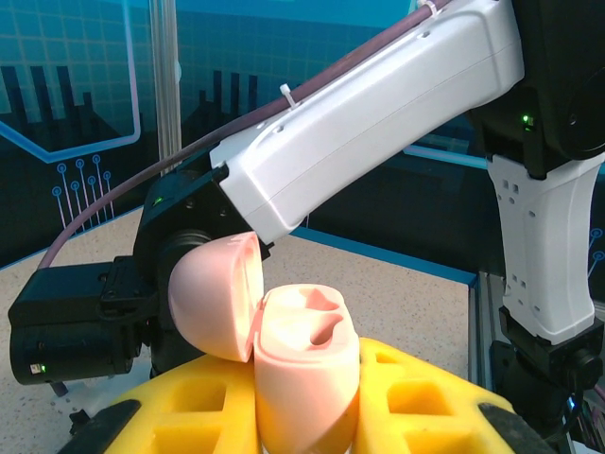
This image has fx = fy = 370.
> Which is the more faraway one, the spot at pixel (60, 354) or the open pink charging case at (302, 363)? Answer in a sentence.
The spot at pixel (60, 354) sits farther back.
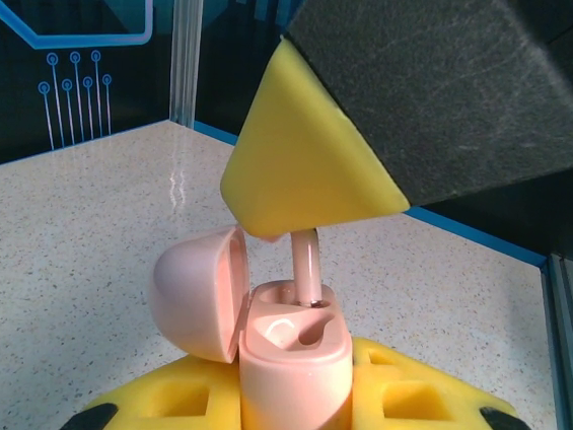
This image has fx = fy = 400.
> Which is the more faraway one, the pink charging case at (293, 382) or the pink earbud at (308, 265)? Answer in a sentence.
The pink earbud sits farther back.
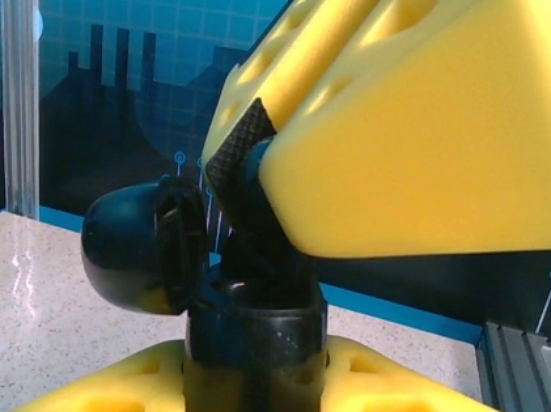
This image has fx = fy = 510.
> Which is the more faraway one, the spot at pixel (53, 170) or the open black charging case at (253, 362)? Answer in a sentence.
The spot at pixel (53, 170) sits farther back.
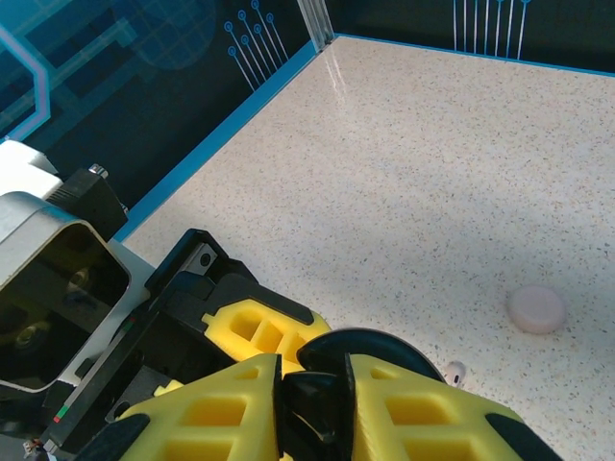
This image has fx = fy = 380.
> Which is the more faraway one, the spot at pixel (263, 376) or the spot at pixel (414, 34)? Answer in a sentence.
The spot at pixel (414, 34) sits farther back.
